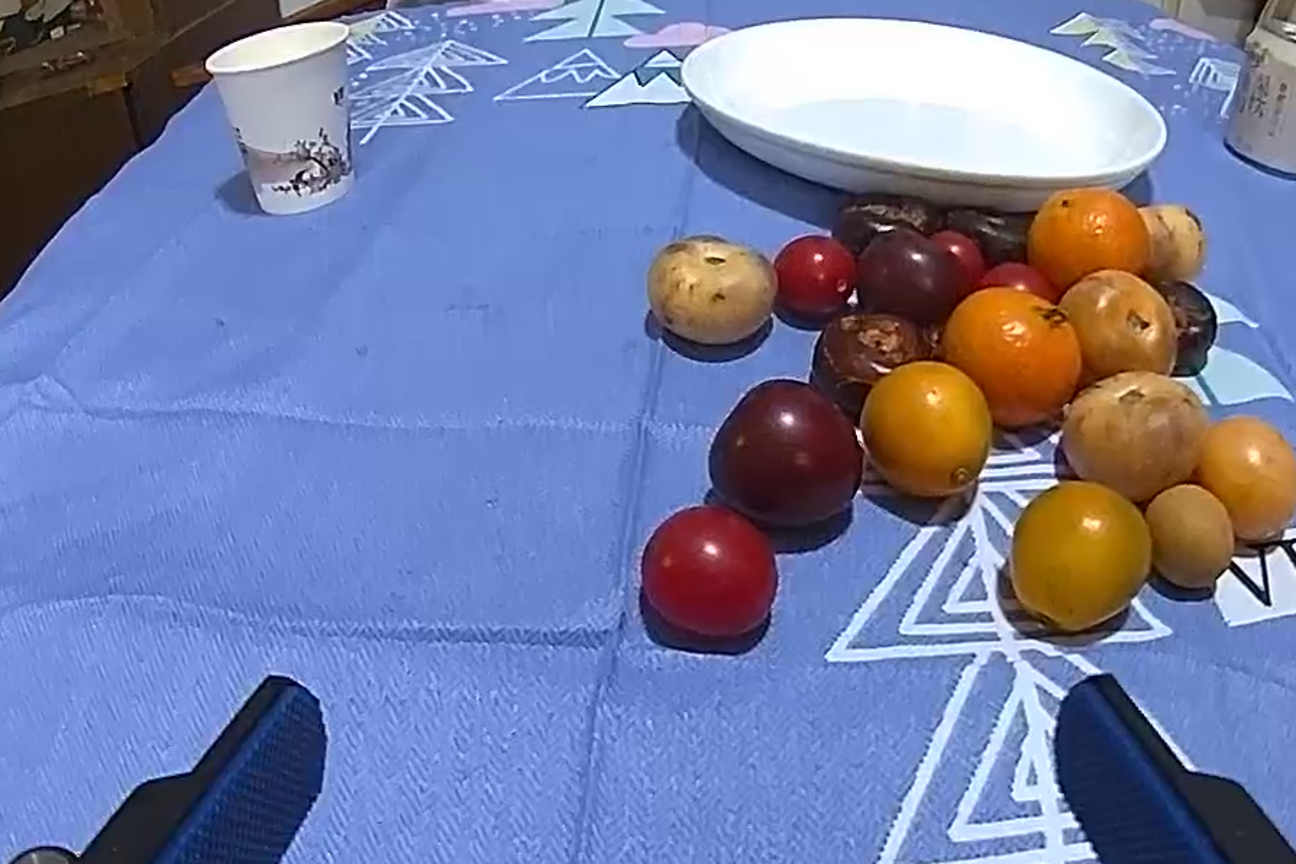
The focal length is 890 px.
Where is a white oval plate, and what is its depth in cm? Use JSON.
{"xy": [905, 109], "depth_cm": 47.2}
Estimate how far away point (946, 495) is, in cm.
25.5
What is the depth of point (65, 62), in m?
0.98
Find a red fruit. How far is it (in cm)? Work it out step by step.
Location: (704, 572)
Edges: (640, 572), (776, 572)
Span in the image = 776 - 640 = 136 px
Physical span ≈ 3.2 cm
Depth = focal length · physical span / span in the image = 890 · 3.2 / 136 = 20.9 cm
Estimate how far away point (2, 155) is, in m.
0.93
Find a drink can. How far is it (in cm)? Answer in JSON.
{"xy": [1292, 68], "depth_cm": 40.8}
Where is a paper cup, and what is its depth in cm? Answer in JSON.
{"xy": [285, 75], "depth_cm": 35.7}
